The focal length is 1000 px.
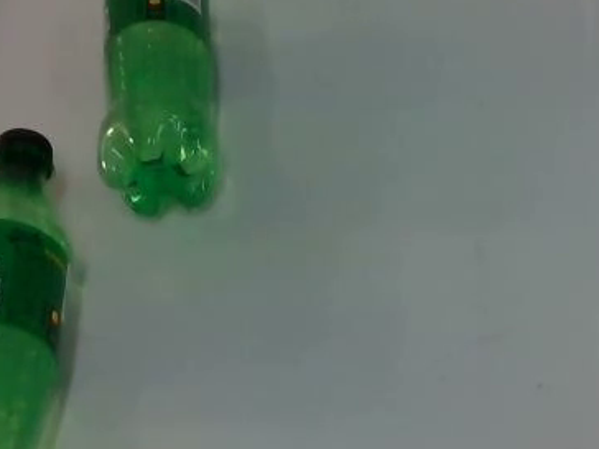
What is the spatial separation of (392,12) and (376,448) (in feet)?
1.07

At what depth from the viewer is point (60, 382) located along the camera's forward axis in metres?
0.49

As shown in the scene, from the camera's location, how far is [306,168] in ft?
1.88

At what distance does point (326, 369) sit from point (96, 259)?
0.14 metres

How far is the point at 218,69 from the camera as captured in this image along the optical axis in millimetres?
639

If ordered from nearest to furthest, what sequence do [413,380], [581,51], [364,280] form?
1. [413,380]
2. [364,280]
3. [581,51]

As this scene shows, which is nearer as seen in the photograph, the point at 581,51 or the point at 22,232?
the point at 22,232

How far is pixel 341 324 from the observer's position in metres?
0.49

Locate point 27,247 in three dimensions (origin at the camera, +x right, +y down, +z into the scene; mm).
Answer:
(-124, 11, 474)

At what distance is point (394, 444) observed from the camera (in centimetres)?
44.4

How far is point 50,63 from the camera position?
2.156 ft

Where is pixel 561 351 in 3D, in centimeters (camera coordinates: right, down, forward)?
(12.5, 6.0, 46.9)

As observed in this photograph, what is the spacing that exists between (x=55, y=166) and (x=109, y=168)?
0.222 ft

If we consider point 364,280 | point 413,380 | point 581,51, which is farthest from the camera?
point 581,51

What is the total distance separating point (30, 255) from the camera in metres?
0.47

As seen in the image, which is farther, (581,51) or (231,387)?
(581,51)

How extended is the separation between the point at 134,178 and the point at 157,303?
0.223ft

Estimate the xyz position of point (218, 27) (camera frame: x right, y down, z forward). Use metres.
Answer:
(-0.052, -0.128, 0.669)

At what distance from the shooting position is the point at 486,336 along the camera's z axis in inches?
18.87

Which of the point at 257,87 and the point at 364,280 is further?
the point at 257,87

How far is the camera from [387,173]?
56.3 centimetres

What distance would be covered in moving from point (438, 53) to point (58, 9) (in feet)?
0.84

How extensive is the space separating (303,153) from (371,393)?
0.17 meters
